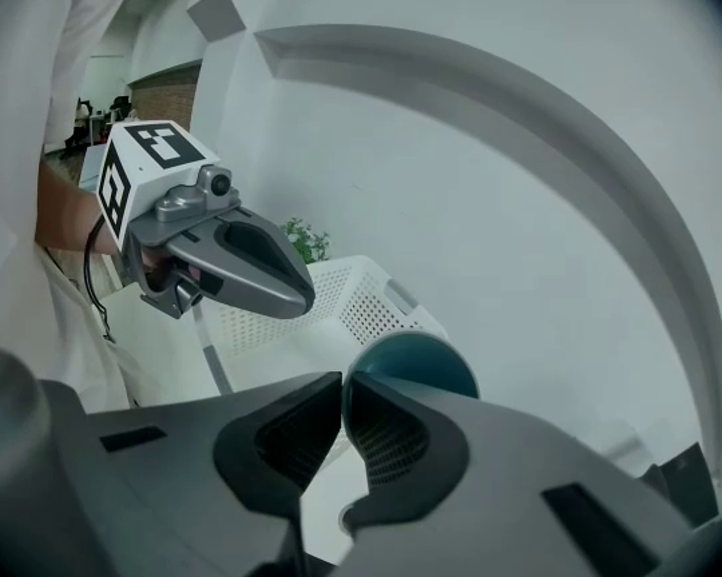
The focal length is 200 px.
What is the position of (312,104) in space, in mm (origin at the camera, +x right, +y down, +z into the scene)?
(-166, -649, 545)

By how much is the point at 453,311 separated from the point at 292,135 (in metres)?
0.874

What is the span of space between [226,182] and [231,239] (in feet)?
0.153

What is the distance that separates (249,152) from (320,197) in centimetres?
43.9

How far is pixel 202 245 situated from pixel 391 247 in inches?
23.11

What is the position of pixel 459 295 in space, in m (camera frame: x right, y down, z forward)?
(0.309, 0.026, 0.609)

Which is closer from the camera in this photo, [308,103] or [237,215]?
[237,215]

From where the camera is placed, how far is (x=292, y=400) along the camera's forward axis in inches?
2.88

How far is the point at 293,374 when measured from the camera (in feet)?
1.277

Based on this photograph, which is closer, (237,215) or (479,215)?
(237,215)

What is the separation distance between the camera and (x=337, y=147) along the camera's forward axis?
1.910 ft

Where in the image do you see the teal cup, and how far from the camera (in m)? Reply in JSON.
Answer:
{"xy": [415, 359], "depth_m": 0.131}

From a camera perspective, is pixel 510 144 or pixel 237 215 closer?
pixel 237 215

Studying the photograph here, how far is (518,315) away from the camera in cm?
54.6

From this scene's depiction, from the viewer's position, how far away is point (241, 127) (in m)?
0.613

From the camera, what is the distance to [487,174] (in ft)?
1.431

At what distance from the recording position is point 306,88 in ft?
1.707

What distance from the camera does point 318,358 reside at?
17.26 inches
